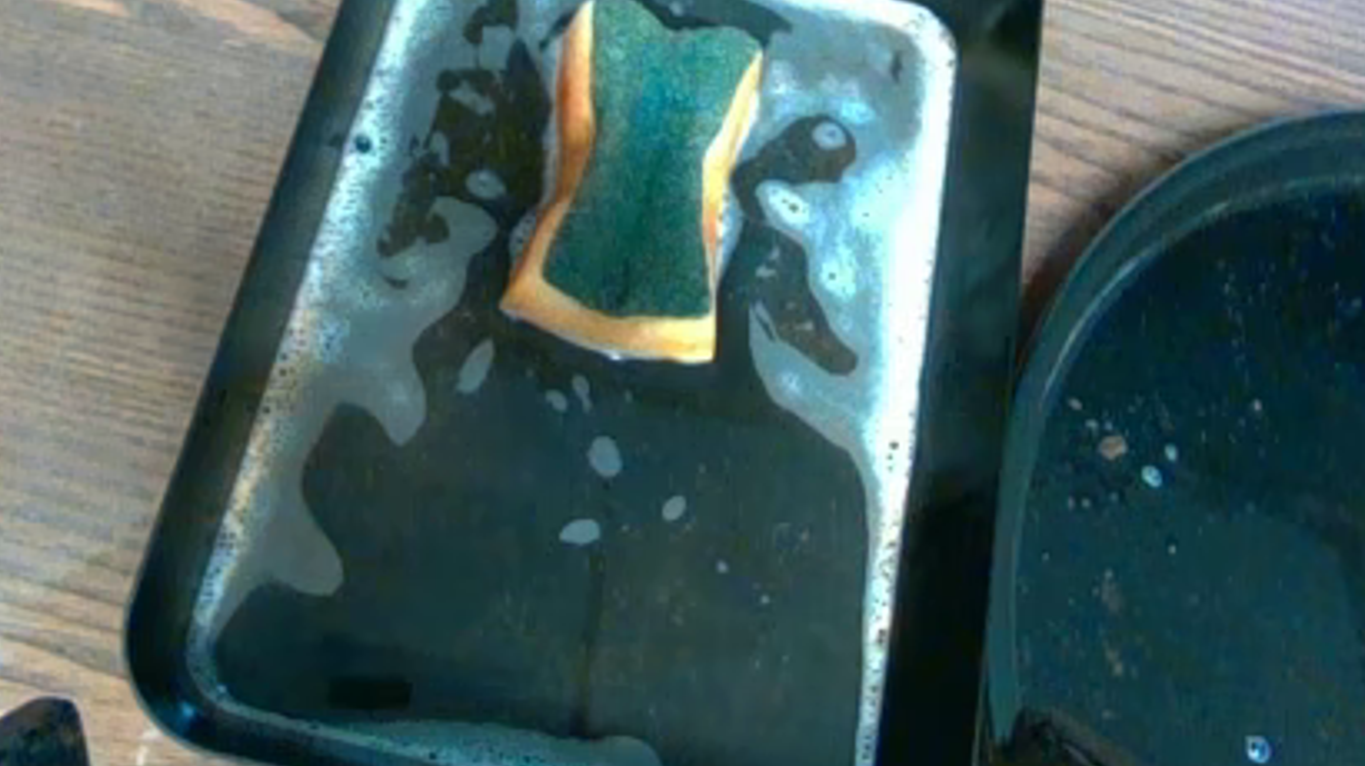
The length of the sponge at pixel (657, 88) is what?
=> Somewhere around 9.0 cm.
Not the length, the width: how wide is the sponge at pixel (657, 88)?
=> 4.6 cm wide.
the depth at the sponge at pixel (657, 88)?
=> 28.5 cm, roughly.
